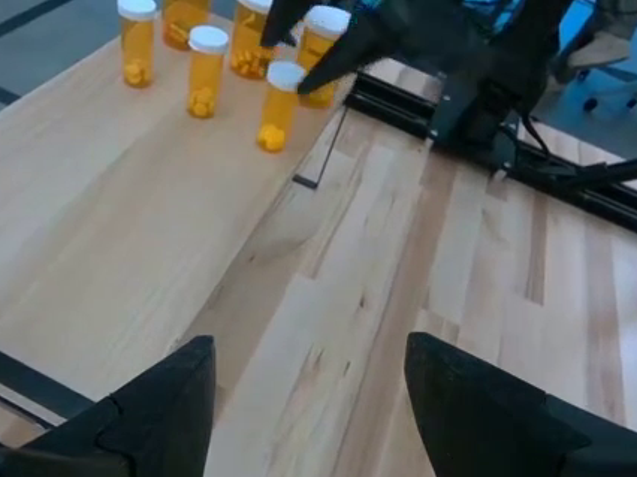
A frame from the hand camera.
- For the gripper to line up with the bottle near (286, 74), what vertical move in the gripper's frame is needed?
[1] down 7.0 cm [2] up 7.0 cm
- [2]
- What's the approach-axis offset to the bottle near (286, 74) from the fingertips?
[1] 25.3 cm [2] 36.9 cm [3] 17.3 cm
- [1]
